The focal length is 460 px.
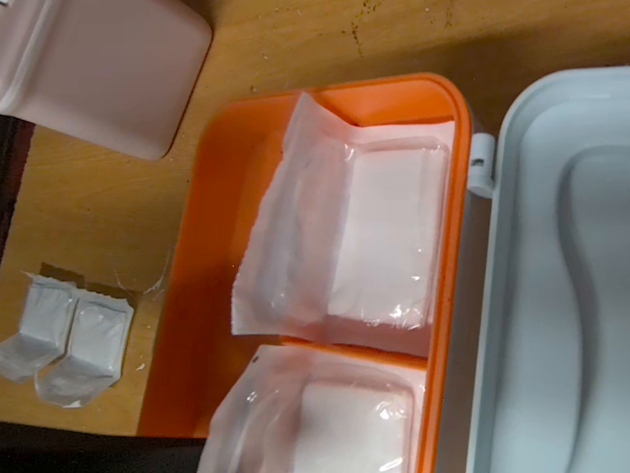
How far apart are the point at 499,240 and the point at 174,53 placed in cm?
43.4

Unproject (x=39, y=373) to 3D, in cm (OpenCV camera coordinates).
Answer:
(-26.1, 12.9, 57.6)

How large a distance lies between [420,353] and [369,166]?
3.30 inches

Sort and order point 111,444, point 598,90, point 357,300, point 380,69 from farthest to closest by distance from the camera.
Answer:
point 380,69 > point 357,300 > point 111,444 > point 598,90

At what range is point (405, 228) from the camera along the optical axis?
19.8 centimetres

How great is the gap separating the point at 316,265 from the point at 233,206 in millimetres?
81

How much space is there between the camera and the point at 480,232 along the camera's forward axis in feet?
0.543

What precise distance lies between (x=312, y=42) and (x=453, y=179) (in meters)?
0.308

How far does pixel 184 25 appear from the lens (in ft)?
1.658

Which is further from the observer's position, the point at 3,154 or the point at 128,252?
the point at 3,154

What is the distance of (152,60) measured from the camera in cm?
49.8

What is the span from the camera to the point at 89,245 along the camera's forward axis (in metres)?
0.602

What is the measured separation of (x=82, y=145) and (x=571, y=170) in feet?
2.030

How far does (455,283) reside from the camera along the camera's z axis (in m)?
0.159

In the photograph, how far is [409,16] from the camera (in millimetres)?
364

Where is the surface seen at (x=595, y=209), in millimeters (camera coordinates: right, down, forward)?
(107, -10, 155)

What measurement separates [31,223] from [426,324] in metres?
0.637

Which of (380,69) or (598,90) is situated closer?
(598,90)

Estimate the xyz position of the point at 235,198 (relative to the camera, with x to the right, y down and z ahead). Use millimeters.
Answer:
(-39, -20, 278)

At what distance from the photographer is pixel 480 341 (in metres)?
0.154

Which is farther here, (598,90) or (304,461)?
(304,461)

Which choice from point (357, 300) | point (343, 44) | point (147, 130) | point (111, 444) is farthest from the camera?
point (147, 130)

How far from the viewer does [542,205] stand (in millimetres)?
161
